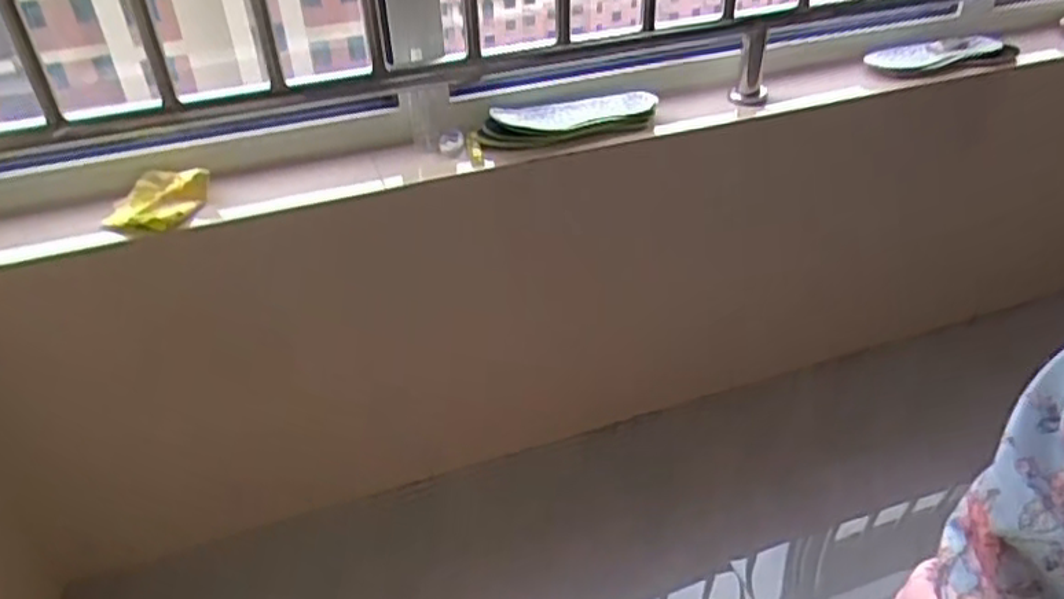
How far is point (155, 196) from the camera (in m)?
1.006
